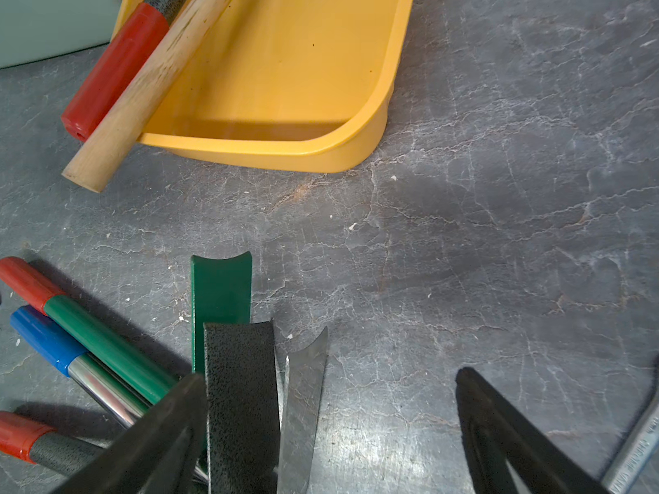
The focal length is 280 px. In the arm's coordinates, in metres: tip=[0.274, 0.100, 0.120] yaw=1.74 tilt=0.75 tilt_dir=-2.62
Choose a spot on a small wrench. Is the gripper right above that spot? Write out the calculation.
Small wrench: at (643, 439)
Going straight down, the gripper lands at: (377, 352)
Offset right in the image ≈ 0.140 m
Offset up in the image ≈ -0.034 m
Image right, in the arm's axes = (cos(yaw), sin(yaw)) = (cos(1.74), sin(1.74)) = (-0.168, 0.986)
Image up, in the arm's axes = (-sin(yaw), cos(yaw)) = (-0.986, -0.168)
Move = offset right × image right + offset up × image up = 0.140 × (-0.168, 0.986) + (-0.034) × (-0.986, -0.168) = (0.010, 0.144) m
Target = tip + move = (0.274, 0.100) + (0.010, 0.144) = (0.284, 0.244) m
Distance to move = √(0.010² + 0.144²) = 0.144 m
Lined up (within 0.02 m)? 0.144 ≥ 0.02, so no
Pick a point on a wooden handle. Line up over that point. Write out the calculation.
Wooden handle: at (94, 163)
Going straight down, the gripper lands at: (377, 352)
Offset right in the image ≈ -0.171 m
Offset up in the image ≈ 0.114 m
Image right, in the arm's axes = (cos(yaw), sin(yaw)) = (cos(1.74), sin(1.74)) = (-0.168, 0.986)
Image up, in the arm's axes = (-sin(yaw), cos(yaw)) = (-0.986, -0.168)
Move = offset right × image right + offset up × image up = -0.171 × (-0.168, 0.986) + 0.114 × (-0.986, -0.168) = (-0.084, -0.188) m
Target = tip + move = (0.274, 0.100) + (-0.084, -0.188) = (0.190, -0.088) m
Distance to move = √((-0.084)² + (-0.188)²) = 0.206 m
Lined up before moving (within 0.02 m)? 0.206 ≥ 0.02, so no
